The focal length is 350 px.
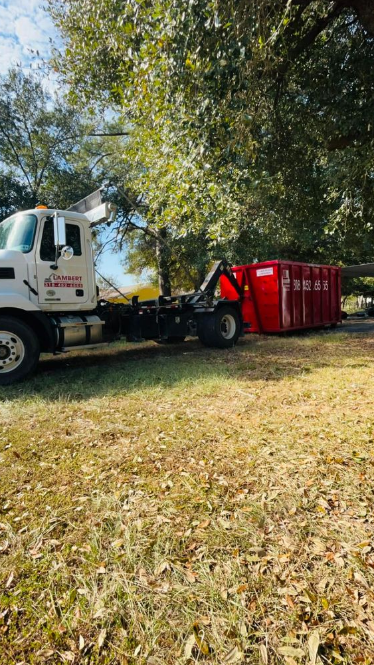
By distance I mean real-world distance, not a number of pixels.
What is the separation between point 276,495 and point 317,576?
716 millimetres

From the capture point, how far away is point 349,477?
2757 mm

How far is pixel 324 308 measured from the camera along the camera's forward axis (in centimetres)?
1406

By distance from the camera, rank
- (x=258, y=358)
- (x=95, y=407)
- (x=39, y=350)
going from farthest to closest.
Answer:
(x=258, y=358)
(x=39, y=350)
(x=95, y=407)

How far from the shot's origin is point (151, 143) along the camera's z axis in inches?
321

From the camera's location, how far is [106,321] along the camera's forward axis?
7.96 meters

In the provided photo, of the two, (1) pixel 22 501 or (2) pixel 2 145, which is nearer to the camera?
(1) pixel 22 501

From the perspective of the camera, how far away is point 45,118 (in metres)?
14.9

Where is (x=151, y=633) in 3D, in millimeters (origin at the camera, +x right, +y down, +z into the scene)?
(-164, 1360, 1572)

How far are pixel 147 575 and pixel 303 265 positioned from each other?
11.9 m

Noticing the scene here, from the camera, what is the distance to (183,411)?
4.43 metres

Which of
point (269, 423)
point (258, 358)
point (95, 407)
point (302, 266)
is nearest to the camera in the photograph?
point (269, 423)

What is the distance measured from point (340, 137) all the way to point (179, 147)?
11.8 ft

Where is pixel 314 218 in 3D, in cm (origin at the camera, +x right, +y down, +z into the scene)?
(407, -365, 1127)

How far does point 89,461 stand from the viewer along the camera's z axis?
316cm

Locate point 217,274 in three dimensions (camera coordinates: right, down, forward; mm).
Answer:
(856, -1637, 9888)

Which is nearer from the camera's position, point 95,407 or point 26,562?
point 26,562

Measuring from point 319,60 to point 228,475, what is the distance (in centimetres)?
901

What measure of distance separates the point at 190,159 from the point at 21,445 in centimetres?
560

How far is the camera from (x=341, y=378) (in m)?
5.76

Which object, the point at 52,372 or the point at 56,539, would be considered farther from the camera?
the point at 52,372

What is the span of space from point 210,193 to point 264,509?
6.77 m

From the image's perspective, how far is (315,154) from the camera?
915 centimetres
